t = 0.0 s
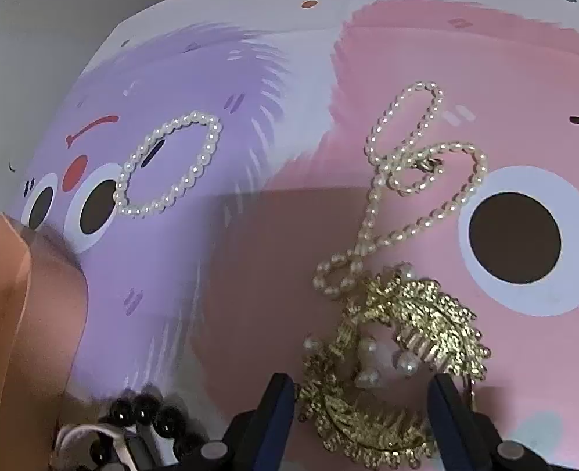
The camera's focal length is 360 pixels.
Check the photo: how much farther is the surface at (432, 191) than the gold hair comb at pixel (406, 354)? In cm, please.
Around 2.3 cm deeper.

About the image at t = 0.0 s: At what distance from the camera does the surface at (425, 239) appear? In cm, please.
I'd say 13.6 cm.

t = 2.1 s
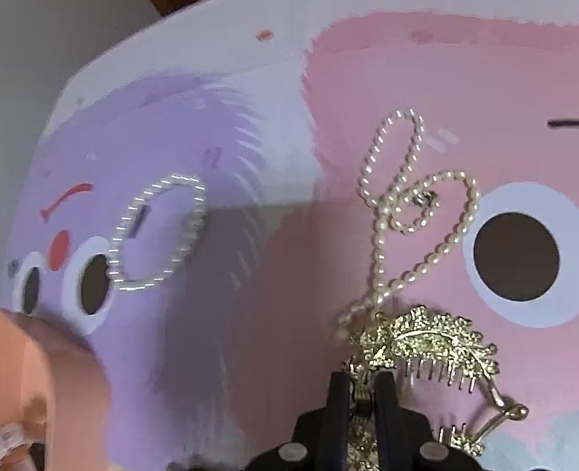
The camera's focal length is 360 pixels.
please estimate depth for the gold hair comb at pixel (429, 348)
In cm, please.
Depth: 12.7 cm.

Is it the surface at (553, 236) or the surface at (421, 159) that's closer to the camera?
It's the surface at (553, 236).

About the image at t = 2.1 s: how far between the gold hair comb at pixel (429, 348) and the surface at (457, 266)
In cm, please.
Roughly 3.8 cm.

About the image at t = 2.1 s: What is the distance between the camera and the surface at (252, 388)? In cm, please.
Somewhere near 15.1 cm.

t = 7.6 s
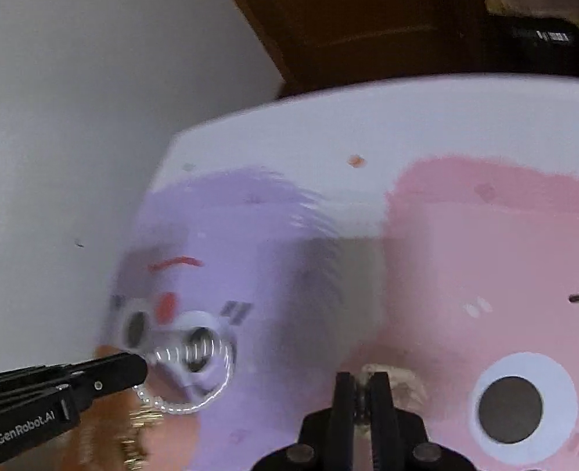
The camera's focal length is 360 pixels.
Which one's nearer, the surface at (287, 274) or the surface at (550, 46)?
Looks like the surface at (287, 274).

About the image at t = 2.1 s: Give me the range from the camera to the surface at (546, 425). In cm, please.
It's roughly 10.0 cm from the lens.

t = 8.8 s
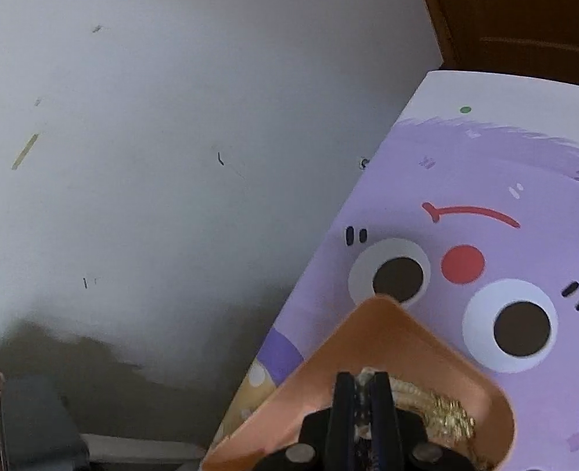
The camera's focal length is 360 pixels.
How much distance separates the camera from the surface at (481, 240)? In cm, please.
That's 24.0 cm.

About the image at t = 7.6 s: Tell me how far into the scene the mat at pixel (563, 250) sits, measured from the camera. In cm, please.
Maybe 18.5 cm.

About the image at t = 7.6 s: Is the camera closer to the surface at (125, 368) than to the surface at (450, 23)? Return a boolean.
True

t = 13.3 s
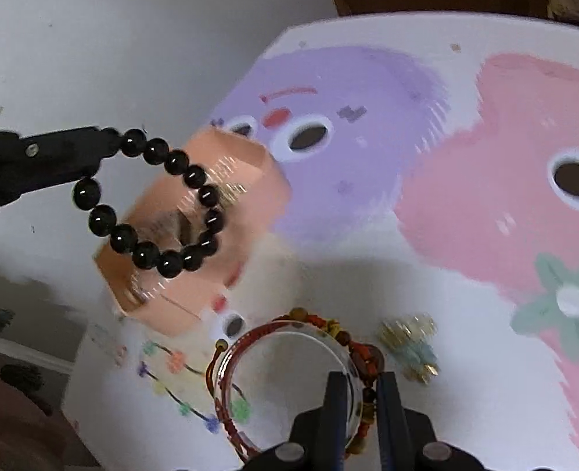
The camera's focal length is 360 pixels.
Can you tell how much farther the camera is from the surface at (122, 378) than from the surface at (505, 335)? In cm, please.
by 11.5 cm

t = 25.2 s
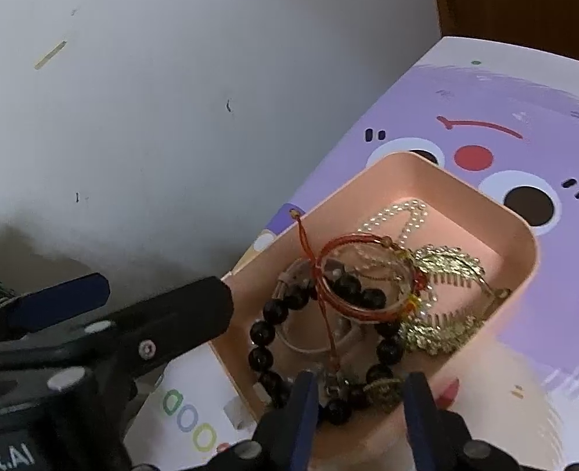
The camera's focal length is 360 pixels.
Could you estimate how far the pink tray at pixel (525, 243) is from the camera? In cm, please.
The pink tray at pixel (525, 243) sits about 16.6 cm away.

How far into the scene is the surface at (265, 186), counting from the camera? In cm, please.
Somewhere near 93.1 cm.

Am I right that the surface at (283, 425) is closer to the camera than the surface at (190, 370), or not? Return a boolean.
True

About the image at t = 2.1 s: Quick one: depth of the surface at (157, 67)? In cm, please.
About 28.3 cm.

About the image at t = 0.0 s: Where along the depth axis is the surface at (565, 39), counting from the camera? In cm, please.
Roughly 15.7 cm from the viewpoint.

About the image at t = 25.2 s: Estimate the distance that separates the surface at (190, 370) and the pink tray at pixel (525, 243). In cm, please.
24.1 cm

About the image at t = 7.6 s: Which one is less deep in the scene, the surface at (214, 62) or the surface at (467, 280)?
That would be the surface at (467, 280).

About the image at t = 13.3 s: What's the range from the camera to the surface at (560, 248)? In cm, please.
18.3 cm.

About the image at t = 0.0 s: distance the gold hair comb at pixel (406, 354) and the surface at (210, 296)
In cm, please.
~9.0 cm

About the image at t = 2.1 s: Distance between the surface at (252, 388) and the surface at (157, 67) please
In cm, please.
Somewhere around 27.9 cm.

